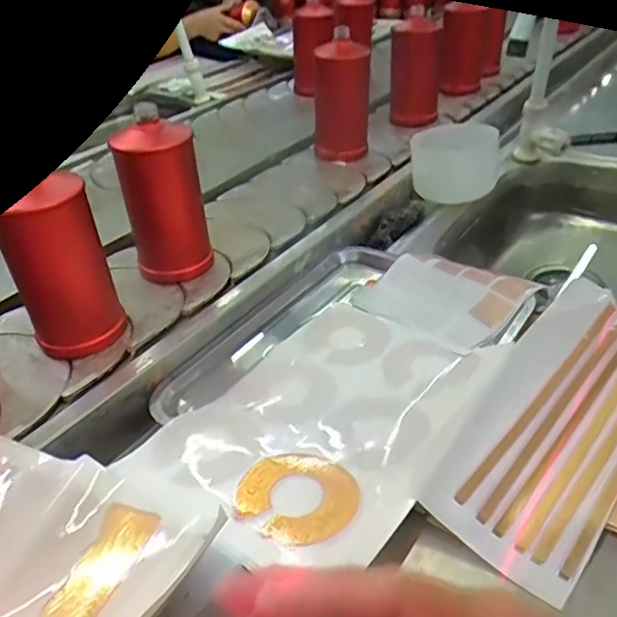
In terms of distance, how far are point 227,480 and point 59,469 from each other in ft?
0.394

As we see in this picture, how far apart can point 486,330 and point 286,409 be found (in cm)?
22.0

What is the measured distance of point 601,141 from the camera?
102.9 centimetres

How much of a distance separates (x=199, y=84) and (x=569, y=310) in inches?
40.73

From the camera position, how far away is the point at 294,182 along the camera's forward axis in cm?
85.9

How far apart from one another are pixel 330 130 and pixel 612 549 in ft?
2.419

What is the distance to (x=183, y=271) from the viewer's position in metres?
0.680

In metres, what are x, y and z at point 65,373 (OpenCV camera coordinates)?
(-0.236, 0.063, 0.559)

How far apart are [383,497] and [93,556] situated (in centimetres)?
19.9

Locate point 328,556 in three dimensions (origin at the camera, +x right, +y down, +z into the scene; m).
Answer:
(0.013, 0.163, 0.379)

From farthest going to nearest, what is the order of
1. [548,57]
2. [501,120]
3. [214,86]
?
1. [214,86]
2. [501,120]
3. [548,57]

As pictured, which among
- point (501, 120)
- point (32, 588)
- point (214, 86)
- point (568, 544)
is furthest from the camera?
point (214, 86)

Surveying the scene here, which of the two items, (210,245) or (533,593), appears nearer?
(533,593)

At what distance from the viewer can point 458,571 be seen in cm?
39.7

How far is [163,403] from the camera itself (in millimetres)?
528

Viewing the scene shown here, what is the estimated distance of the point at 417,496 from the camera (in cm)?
41.4

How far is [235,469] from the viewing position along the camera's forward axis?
45.6 cm

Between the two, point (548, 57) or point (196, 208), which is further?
point (548, 57)

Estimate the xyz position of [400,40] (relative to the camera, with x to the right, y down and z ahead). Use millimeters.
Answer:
(166, -485, 1043)

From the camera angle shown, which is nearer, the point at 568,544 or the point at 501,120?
the point at 568,544

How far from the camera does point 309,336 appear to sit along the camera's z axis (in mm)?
589

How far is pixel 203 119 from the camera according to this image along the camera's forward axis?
1080 millimetres

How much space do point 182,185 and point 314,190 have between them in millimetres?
243
